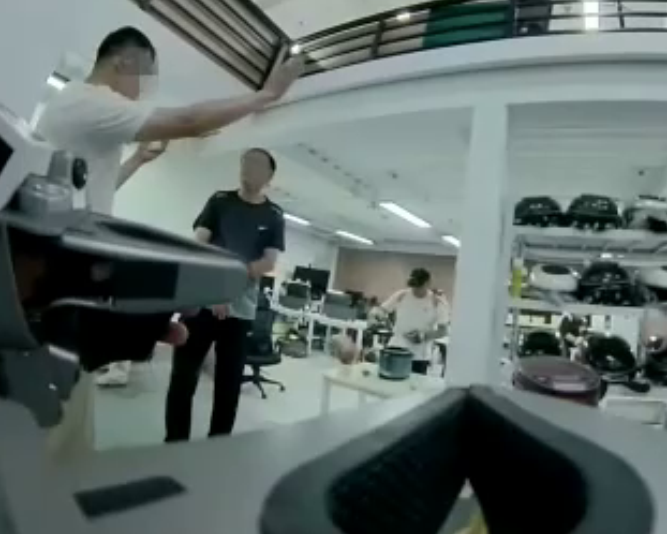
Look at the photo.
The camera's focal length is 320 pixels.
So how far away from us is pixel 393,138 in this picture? 3.04 m
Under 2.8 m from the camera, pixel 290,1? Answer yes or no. no
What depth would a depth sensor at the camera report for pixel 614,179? 2.40 m
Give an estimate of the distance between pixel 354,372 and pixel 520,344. 1.20 m
